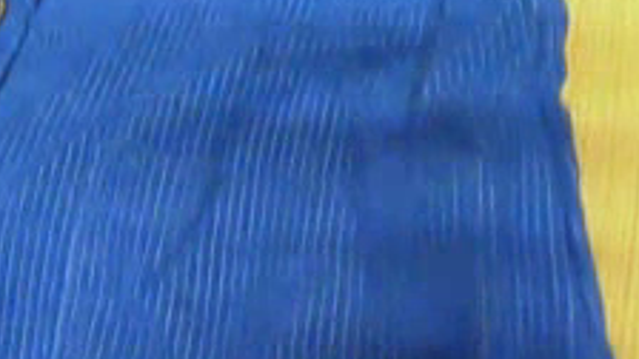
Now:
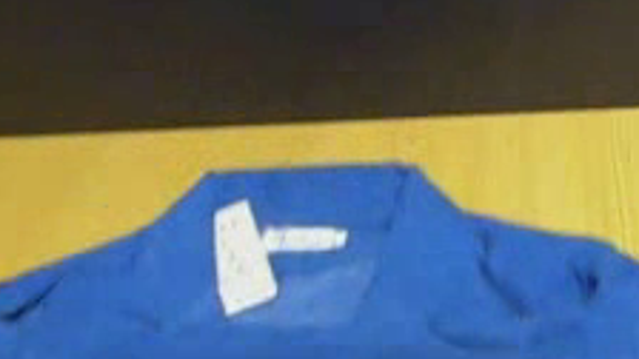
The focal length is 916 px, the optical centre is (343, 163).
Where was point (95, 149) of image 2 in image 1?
out of view
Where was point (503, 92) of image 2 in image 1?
out of view
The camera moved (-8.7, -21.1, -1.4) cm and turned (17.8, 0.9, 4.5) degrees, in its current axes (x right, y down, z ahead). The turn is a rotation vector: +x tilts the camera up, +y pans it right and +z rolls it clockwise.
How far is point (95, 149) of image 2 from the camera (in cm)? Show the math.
In image 1: out of view, so can't triangulate
Depth by eye ≈ 69.5 cm
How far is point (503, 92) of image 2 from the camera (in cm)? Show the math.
In image 1: out of view, so can't triangulate
Depth by eye ≈ 62.0 cm
